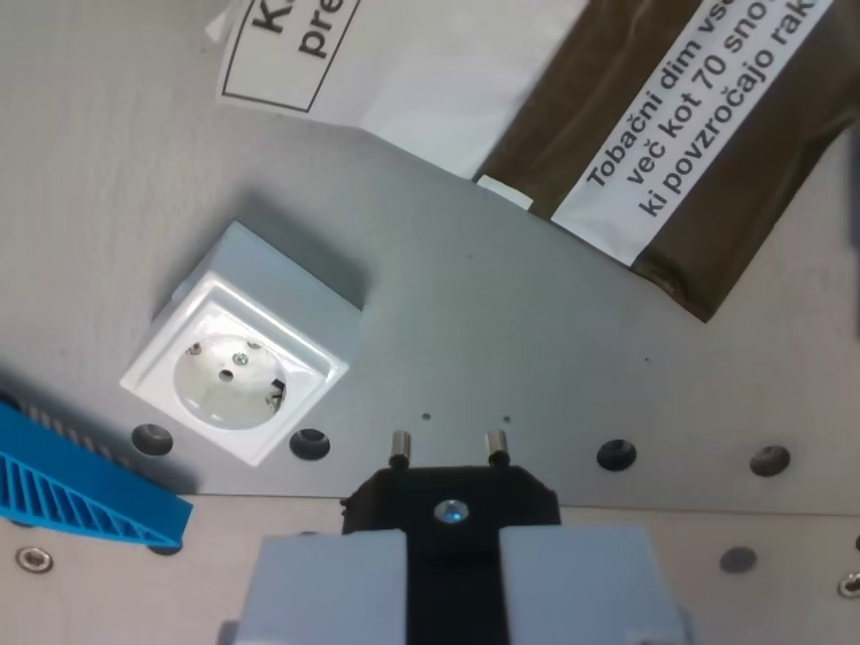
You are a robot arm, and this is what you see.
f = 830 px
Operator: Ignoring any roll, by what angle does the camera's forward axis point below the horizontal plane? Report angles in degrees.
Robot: 62 degrees.
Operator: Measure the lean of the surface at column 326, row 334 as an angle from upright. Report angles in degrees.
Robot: 0 degrees.
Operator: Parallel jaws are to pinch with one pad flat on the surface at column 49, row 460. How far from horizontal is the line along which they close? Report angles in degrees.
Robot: 0 degrees.
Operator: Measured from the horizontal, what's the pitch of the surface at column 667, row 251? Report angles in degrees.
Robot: 16 degrees.
